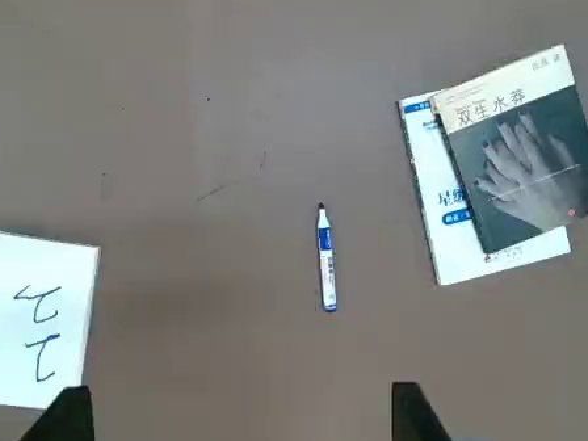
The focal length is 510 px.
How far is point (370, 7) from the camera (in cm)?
61.1
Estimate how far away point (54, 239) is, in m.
0.619
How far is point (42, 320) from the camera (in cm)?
61.9
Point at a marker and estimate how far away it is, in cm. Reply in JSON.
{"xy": [323, 229], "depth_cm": 62.8}
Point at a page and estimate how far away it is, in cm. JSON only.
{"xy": [32, 294], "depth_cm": 61.5}
